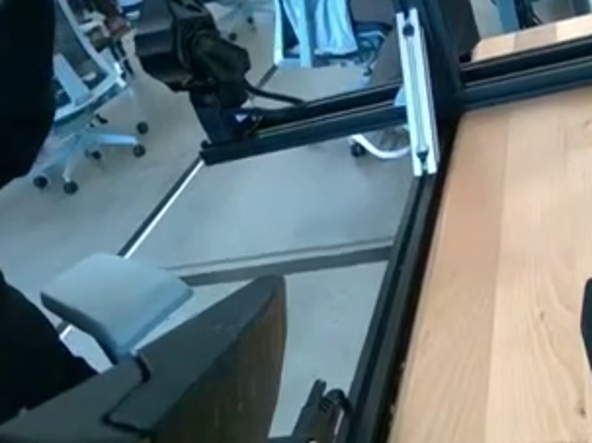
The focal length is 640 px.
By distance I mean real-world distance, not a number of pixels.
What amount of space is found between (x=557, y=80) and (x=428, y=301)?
0.281 metres

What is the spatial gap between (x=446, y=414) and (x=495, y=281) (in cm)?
9.9

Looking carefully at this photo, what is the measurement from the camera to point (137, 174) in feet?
11.109

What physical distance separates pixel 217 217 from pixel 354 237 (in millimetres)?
715

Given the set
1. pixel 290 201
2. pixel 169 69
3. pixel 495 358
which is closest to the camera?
pixel 495 358

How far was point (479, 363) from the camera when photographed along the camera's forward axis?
13.02 inches

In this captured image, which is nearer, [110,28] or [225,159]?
[225,159]

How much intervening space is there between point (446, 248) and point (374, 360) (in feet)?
0.348

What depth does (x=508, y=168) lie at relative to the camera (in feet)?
1.562

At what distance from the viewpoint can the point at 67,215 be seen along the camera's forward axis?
3.274 metres

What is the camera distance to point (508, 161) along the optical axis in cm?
48.4

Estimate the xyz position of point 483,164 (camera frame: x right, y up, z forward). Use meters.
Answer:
(0.152, 0.046, 0.498)

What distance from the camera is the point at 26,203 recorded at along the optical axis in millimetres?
3662

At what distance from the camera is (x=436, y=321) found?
37.4cm

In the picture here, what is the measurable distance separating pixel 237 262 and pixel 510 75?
5.674 ft

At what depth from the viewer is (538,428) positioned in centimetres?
28.5

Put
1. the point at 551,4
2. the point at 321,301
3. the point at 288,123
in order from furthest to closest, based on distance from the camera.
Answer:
the point at 551,4
the point at 321,301
the point at 288,123

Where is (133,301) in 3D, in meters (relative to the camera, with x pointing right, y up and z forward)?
(-0.128, -0.064, 0.537)

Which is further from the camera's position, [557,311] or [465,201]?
[465,201]

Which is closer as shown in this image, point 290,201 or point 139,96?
point 290,201

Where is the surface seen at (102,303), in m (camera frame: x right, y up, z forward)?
(-0.157, -0.067, 0.553)

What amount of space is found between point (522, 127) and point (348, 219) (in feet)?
5.483

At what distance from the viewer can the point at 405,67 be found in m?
0.542
